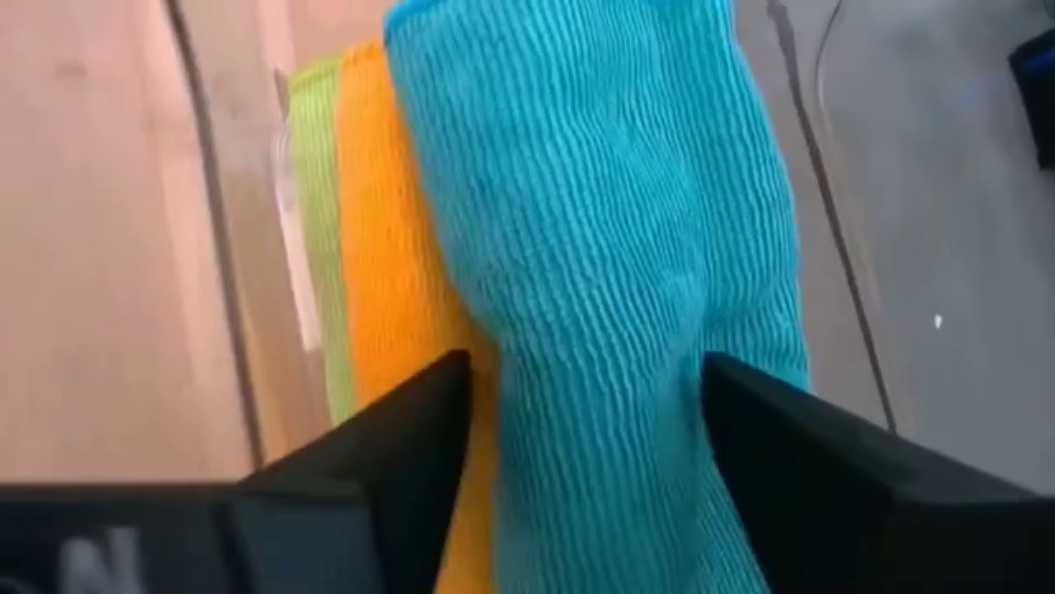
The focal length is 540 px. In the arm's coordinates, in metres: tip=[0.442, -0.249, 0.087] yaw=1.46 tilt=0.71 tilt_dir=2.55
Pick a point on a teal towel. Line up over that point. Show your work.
Teal towel: at (576, 231)
Spot straight below the gripper: (580, 390)
Offset right in the image ≈ -0.013 m
Offset up in the image ≈ 0.024 m
Image right, in the arm's axes = (cos(yaw), sin(yaw)) = (cos(1.46), sin(1.46)) = (0.111, 0.994)
Image up, in the arm's axes = (-sin(yaw), cos(yaw)) = (-0.994, 0.111)
Move = offset right × image right + offset up × image up = -0.013 × (0.111, 0.994) + 0.024 × (-0.994, 0.111) = (-0.025, -0.010) m
Target = tip + move = (0.442, -0.249) + (-0.025, -0.010) = (0.417, -0.259) m
Length of the move = √((-0.025)² + (-0.010)²) = 0.027 m
Lined up before moving (within 0.02 m)? 0.027 ≥ 0.02, so no
